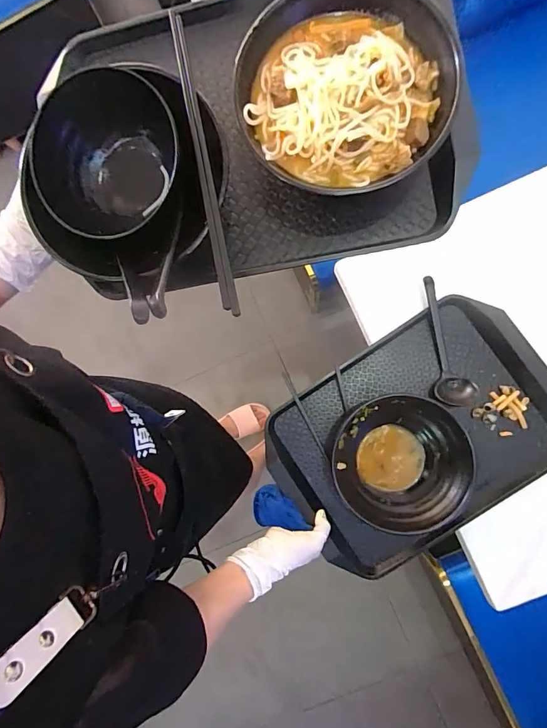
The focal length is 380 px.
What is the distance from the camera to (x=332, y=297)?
125.1 centimetres

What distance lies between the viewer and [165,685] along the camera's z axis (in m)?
1.45

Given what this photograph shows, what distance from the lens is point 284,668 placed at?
4.267ft

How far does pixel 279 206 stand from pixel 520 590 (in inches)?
25.62

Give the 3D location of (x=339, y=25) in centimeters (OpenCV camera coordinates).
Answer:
(6.0, -30.5, 35.9)

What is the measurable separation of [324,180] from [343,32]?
13.3cm

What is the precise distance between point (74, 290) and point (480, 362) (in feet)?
4.21

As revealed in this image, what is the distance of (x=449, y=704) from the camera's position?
1.18m

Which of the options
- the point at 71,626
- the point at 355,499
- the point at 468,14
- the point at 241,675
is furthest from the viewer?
the point at 241,675

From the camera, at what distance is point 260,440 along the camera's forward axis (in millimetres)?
1361

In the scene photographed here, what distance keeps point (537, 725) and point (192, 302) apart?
1517mm

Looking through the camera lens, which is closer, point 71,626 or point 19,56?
point 71,626

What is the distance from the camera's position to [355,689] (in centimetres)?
121.0

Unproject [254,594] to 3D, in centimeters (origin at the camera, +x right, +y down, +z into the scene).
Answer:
(-2.5, 30.7, 49.4)

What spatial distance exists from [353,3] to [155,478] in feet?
1.62

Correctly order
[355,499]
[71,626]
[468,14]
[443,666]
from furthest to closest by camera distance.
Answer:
[443,666] → [468,14] → [355,499] → [71,626]

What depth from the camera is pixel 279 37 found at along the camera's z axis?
35.6cm

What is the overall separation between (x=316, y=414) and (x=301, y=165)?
371 millimetres

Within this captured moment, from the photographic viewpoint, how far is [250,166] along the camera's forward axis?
1.354ft

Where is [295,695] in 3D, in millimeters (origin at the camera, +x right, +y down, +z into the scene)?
(74, 1121, 1244)

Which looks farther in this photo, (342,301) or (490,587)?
(342,301)

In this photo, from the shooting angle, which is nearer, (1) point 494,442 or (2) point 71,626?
(2) point 71,626

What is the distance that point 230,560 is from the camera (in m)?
0.52
